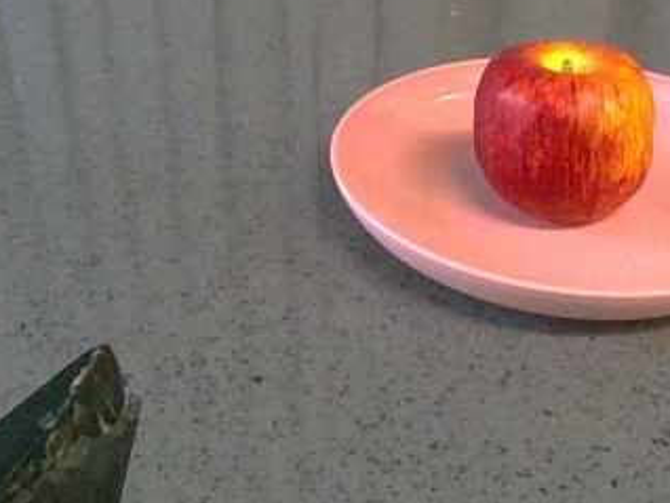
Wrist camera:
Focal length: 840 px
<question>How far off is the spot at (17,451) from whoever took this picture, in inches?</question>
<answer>about 3.2 in</answer>
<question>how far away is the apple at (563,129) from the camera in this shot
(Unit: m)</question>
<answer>about 0.289 m</answer>
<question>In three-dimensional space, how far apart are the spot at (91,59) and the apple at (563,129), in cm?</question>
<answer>about 31.8 cm</answer>
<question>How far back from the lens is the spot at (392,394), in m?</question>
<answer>about 0.261 m</answer>
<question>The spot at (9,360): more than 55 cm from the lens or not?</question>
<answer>no</answer>
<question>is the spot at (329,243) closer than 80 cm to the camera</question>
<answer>yes</answer>
